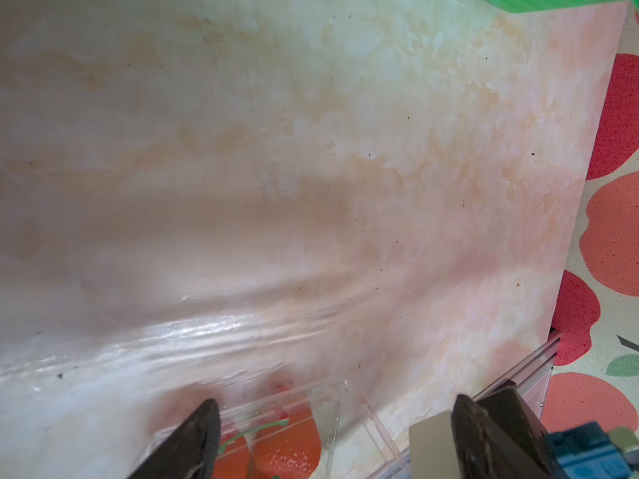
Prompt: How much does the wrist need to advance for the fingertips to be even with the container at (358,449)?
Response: 7.8 cm.

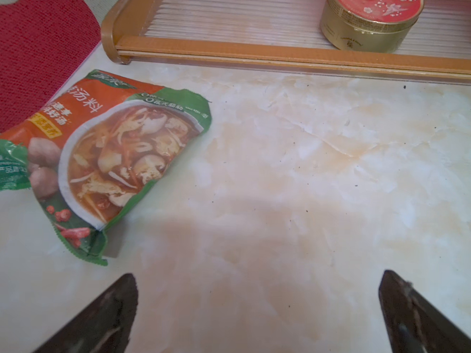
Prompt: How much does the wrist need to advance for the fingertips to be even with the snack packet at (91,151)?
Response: 8.3 cm.

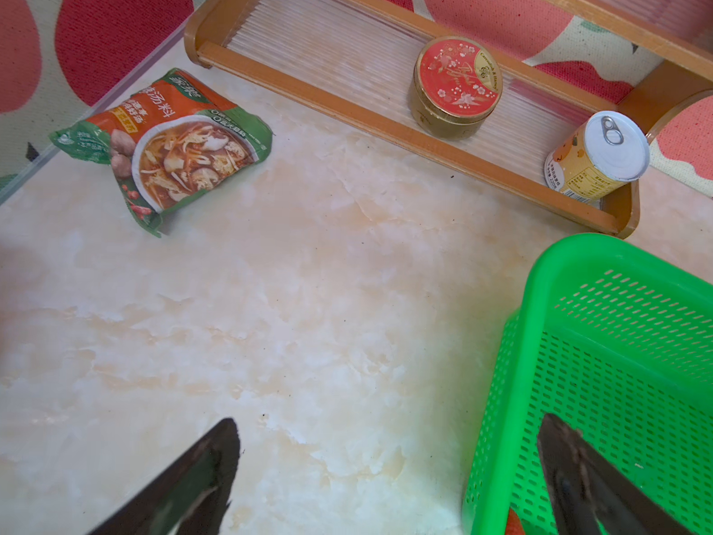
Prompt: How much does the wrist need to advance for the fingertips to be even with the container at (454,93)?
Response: 29.8 cm.

